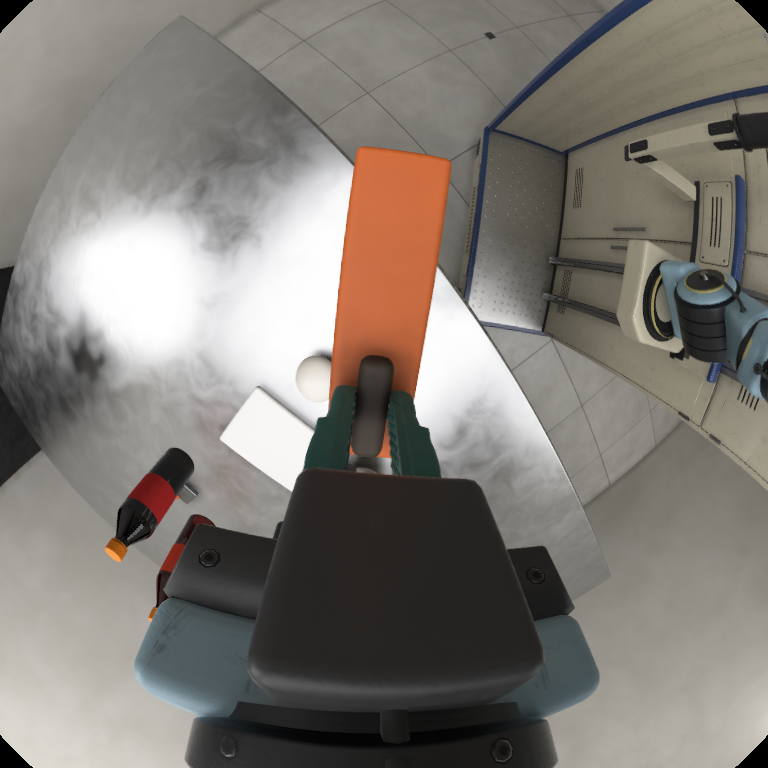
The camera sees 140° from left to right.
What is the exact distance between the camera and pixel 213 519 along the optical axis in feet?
1.813

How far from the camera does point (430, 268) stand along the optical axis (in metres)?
0.152

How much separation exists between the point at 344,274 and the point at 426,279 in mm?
42

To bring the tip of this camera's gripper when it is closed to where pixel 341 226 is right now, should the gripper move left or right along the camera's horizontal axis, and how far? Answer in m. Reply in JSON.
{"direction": "left", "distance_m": 0.047}

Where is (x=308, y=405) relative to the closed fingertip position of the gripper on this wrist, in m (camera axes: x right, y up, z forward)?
(-0.105, -0.022, 0.285)

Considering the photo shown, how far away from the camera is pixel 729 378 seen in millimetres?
328

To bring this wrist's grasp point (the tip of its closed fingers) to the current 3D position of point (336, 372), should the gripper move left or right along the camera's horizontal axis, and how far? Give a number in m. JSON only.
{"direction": "left", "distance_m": 0.020}

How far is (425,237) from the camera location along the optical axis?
0.146 meters

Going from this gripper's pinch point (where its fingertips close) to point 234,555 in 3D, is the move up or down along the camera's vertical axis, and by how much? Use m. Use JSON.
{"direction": "down", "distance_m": 0.024}

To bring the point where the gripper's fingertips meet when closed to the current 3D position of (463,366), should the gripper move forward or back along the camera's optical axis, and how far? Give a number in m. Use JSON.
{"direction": "forward", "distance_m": 0.268}

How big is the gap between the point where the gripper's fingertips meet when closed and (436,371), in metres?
0.283

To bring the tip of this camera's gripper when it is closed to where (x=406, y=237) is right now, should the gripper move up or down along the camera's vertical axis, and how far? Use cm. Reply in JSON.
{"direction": "up", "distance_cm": 8.3}

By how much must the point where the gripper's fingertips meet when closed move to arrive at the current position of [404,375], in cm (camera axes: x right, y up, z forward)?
(1.8, 1.4, 0.6)

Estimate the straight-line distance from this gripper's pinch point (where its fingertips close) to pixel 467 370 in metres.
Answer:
0.299

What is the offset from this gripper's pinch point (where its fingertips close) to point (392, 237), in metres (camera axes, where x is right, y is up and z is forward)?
(0.011, 0.083, -0.023)

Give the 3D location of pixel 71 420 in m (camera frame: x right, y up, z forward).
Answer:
(-0.713, -0.083, 0.458)

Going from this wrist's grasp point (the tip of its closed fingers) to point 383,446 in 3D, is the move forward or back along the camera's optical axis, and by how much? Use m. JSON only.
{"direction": "forward", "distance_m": 0.023}

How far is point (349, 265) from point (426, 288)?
4.1 centimetres

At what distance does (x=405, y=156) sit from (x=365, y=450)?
0.159m

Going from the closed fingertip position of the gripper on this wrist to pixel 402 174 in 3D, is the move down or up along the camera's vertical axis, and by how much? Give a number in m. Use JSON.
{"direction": "up", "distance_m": 0.115}
